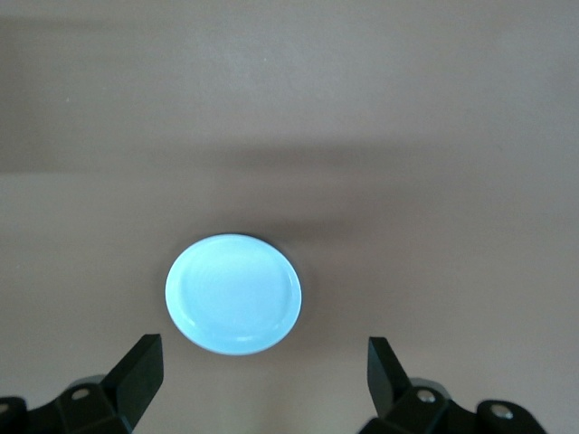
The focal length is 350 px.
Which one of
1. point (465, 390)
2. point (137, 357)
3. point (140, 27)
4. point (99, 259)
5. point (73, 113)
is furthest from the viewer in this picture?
point (465, 390)

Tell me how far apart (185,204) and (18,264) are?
253 millimetres

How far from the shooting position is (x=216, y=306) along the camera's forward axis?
1.639ft

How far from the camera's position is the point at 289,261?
47.9cm

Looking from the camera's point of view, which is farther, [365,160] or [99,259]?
[99,259]

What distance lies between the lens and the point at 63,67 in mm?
403

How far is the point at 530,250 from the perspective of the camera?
18.86 inches

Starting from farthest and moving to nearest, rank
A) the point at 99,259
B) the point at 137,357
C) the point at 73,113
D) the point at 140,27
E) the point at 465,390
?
the point at 465,390
the point at 99,259
the point at 73,113
the point at 140,27
the point at 137,357

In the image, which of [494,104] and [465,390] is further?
[465,390]

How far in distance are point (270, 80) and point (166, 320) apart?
362 mm

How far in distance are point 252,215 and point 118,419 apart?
0.371 metres

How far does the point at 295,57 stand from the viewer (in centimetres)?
40.3

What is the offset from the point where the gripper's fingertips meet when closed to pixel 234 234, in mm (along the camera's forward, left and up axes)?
(302, 65, 38)

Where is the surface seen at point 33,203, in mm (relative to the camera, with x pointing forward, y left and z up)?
(453, 337, 19)

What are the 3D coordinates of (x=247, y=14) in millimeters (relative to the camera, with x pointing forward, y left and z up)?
(389, 50, 229)

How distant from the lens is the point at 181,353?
52.5 centimetres

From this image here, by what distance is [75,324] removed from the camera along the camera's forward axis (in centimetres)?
50.7

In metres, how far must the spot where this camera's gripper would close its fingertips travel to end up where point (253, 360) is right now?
0.401

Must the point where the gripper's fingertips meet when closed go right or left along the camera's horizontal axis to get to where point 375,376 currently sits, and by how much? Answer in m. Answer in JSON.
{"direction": "right", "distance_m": 0.044}

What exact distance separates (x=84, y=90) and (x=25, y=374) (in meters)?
0.441

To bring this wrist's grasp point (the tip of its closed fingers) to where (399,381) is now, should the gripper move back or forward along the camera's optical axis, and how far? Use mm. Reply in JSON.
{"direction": "back", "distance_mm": 49}

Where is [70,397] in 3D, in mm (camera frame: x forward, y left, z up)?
(104, 67, -54)

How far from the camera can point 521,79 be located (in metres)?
0.412

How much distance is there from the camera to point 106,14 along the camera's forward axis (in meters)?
0.388

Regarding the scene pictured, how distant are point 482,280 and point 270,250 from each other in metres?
0.304

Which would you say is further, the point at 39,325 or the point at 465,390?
the point at 465,390

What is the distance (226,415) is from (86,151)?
1.473 ft
